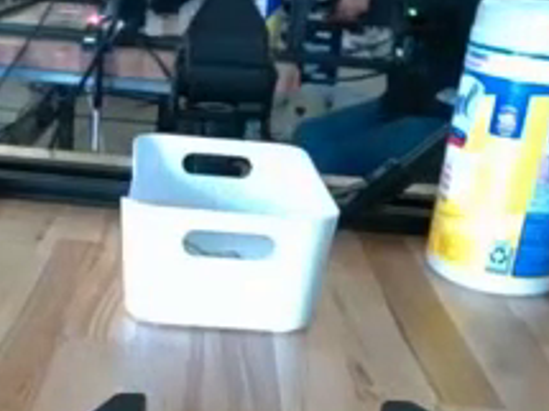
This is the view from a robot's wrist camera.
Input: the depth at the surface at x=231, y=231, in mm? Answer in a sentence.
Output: From where the picture was taken, the surface at x=231, y=231 is about 514 mm away.
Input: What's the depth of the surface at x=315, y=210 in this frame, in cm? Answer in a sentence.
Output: Along the camera's viewing axis, the surface at x=315, y=210 is 56.1 cm out.
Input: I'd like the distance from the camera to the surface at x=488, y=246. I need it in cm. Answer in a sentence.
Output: The depth of the surface at x=488, y=246 is 65.2 cm.
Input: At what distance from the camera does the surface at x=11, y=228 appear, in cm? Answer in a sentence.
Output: From where the picture was taken, the surface at x=11, y=228 is about 67.6 cm away.
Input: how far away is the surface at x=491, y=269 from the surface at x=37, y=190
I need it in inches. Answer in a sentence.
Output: Between the surface at x=37, y=190 and the surface at x=491, y=269, the distance is 15.8 in.
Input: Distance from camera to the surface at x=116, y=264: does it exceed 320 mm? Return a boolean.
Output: True
